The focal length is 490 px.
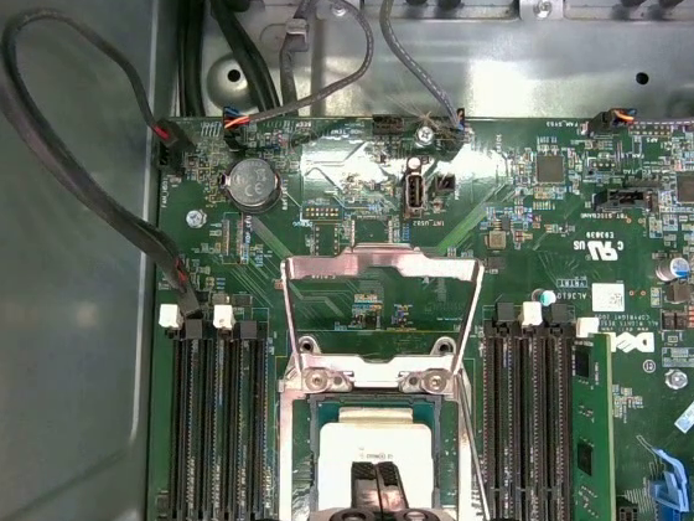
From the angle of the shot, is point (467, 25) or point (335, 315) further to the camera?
point (467, 25)

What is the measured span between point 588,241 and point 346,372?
112mm

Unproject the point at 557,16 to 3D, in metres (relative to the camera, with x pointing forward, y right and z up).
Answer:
(0.225, 0.097, 0.112)

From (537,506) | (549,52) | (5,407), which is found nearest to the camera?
(5,407)

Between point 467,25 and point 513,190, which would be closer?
point 513,190

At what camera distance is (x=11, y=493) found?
0.12m

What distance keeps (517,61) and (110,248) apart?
0.619ft

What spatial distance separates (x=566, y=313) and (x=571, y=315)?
0.054 feet

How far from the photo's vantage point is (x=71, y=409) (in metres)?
0.15

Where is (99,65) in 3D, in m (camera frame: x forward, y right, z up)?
(0.164, -0.082, 0.065)

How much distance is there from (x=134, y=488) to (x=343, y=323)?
0.10 metres

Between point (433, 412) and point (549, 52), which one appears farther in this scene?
point (549, 52)

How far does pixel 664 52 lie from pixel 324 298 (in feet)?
0.62

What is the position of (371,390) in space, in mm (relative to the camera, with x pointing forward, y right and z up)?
(190, 9, -51)

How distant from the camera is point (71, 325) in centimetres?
14.8

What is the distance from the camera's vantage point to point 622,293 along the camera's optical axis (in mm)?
196

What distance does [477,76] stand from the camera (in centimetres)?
22.3

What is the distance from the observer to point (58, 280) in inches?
5.58

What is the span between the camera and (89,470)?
0.16 m

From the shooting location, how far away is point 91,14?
0.518ft

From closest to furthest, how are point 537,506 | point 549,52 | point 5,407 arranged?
point 5,407 → point 537,506 → point 549,52

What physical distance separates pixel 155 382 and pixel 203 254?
55 millimetres

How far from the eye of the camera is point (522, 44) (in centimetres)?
22.4
